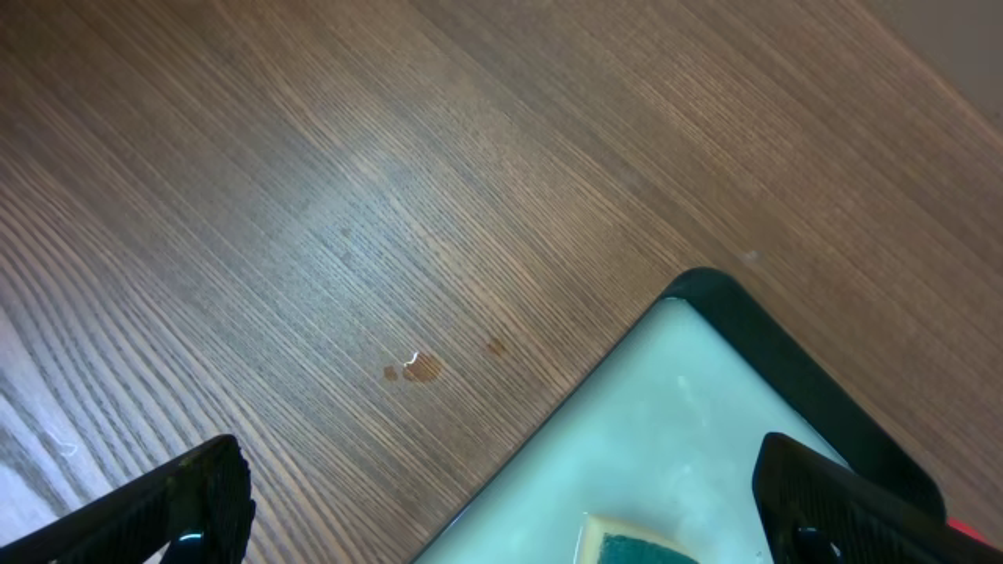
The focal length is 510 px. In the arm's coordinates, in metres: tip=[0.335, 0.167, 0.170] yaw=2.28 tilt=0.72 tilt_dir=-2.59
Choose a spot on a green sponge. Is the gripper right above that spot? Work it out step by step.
Green sponge: at (611, 538)
Where the gripper would land: (452, 431)
Offset right in the image ≈ 0.076 m
Offset up in the image ≈ -0.048 m
Image right, in the arm's axes = (cos(yaw), sin(yaw)) = (cos(2.28), sin(2.28)) = (-0.651, 0.759)
Image up, in the arm's axes = (-sin(yaw), cos(yaw)) = (-0.759, -0.651)
Move = offset right × image right + offset up × image up = 0.076 × (-0.651, 0.759) + (-0.048) × (-0.759, -0.651) = (-0.013, 0.089) m
New position = tip + move = (0.335, 0.167) + (-0.013, 0.089) = (0.322, 0.256) m
Distance to move = √((-0.013)² + 0.089²) = 0.090 m
Lined up (within 0.02 m)? 0.090 ≥ 0.02, so no
